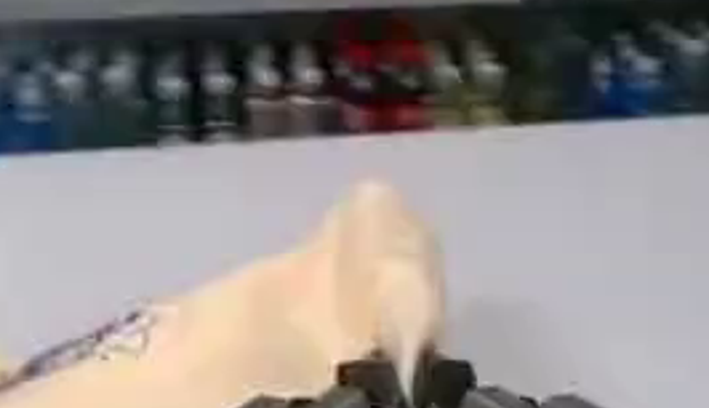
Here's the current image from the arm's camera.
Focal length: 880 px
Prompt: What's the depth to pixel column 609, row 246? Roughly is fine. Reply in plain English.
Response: I'd estimate 468 mm.

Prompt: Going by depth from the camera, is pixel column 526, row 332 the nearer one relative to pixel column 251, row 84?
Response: yes

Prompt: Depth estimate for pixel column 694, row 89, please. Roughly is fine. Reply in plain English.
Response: That's 1448 mm.

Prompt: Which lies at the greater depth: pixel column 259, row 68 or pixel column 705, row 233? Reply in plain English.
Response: The farther one is pixel column 259, row 68.

